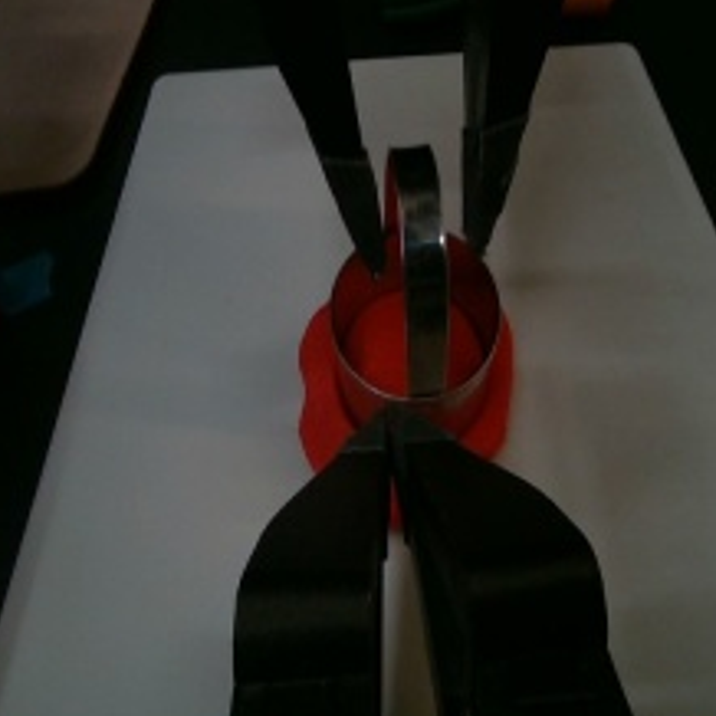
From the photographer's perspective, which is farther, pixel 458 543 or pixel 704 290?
pixel 704 290

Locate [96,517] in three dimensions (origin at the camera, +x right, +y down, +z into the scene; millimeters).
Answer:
(-93, 43, 187)

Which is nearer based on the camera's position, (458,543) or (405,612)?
(458,543)

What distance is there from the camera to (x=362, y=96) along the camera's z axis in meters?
0.28

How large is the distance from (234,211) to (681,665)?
0.723 ft

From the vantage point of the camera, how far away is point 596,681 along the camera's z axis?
68 mm

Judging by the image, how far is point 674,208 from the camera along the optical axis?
22.4 cm

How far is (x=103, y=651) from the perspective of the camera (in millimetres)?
166

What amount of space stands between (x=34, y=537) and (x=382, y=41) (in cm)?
25.6

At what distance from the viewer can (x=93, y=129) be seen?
11.17 inches

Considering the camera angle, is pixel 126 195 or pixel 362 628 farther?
pixel 126 195

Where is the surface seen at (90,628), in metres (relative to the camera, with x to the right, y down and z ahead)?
(-0.087, 0.066, 0.170)

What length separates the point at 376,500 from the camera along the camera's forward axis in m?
0.09

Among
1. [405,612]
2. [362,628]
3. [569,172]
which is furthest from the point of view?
[569,172]

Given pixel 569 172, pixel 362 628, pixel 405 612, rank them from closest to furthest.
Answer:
pixel 362 628, pixel 405 612, pixel 569 172

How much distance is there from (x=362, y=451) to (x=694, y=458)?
13.2 cm

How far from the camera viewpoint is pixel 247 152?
267 mm

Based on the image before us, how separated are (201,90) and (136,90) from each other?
1.72 inches

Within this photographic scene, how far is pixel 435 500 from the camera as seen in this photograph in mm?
91

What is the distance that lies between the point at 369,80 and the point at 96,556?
8.63 inches

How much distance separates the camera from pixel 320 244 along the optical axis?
0.772 ft

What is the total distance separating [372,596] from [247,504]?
12.0cm

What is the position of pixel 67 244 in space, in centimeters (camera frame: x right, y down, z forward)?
(-14.1, -4.1, 25.2)
